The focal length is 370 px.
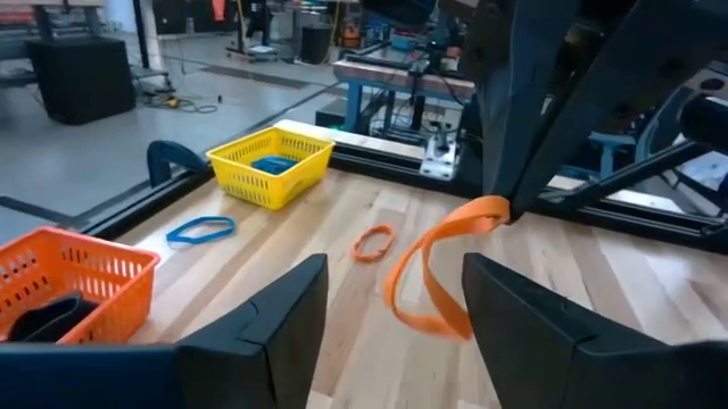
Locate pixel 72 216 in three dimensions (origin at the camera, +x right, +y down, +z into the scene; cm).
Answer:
(-148.1, 4.5, 183.6)

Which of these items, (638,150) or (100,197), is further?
(100,197)

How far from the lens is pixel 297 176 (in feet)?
1.575

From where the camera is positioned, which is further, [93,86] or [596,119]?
[93,86]

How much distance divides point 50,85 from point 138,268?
11.167ft

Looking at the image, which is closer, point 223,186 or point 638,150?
point 223,186

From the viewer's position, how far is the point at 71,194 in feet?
6.552

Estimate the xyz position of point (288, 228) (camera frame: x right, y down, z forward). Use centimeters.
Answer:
(-9.3, 2.5, 44.0)

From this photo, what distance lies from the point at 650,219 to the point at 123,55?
369.1cm

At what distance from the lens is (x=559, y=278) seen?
416 millimetres

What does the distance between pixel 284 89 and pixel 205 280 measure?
4.427 metres

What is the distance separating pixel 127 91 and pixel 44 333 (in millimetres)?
3610

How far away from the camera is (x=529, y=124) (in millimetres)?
113

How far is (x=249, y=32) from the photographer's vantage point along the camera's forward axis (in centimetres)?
577.7

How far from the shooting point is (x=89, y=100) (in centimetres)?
285.7

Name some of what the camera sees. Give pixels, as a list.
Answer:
- orange band [430,280]

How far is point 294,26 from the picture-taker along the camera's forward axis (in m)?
5.663

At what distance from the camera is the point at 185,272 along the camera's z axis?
355 millimetres
